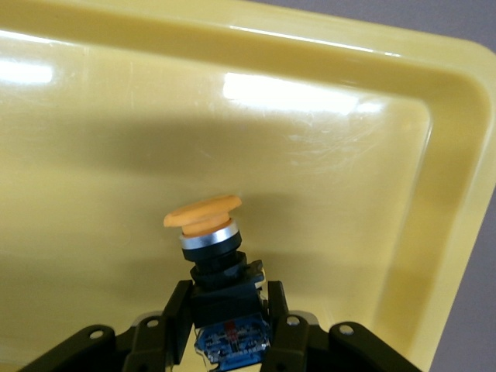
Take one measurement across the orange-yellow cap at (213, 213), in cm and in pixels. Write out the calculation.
Real size ≈ 3.3 cm
Endpoints: (176, 226), (239, 205)
Size in pixels = sqrt((239 - 176)^2 + (226 - 205)^2) = 66 px
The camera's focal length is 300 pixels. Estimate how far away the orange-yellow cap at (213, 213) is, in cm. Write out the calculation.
Distance = focal length * real size / size in pixels = 300 * 3.3 / 66 = 15.0 cm
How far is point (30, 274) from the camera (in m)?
0.190
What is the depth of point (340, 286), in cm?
19.0
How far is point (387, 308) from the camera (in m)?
0.188
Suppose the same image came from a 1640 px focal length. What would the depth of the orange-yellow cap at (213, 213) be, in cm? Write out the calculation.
Distance = focal length * real size / size in pixels = 1640 * 3.3 / 66 = 82.0 cm
